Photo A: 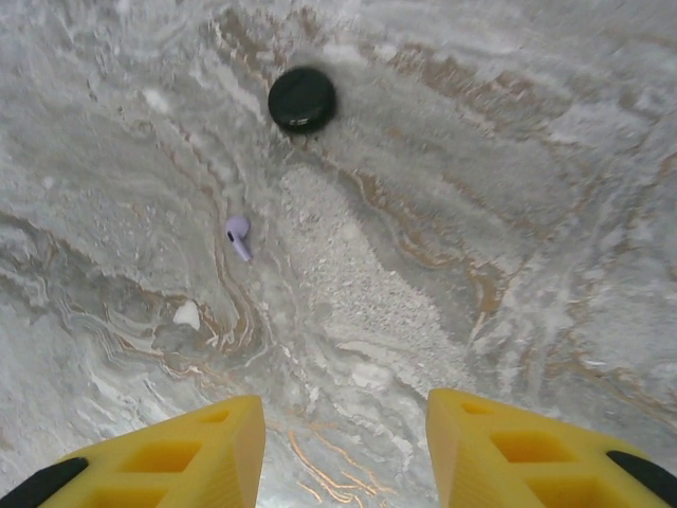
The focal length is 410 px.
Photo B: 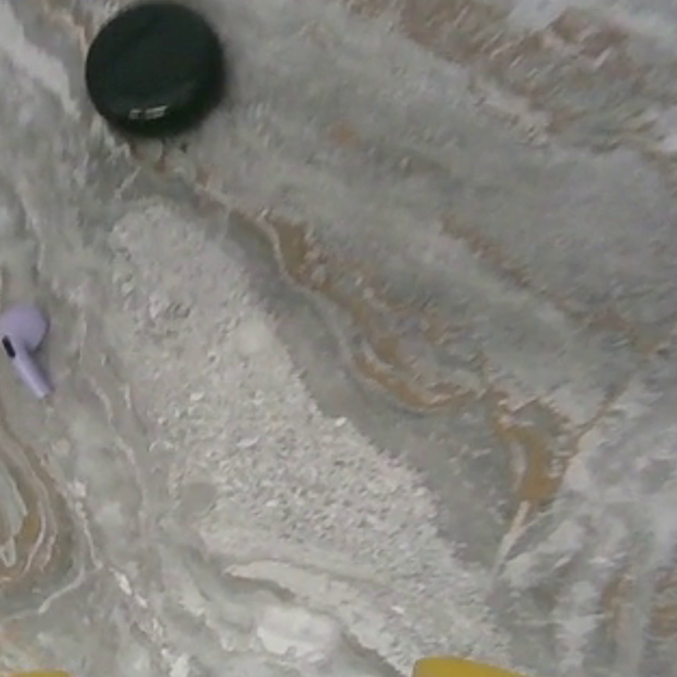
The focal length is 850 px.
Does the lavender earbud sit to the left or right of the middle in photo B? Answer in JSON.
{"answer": "left"}
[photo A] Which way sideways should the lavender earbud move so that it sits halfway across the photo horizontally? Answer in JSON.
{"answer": "right"}
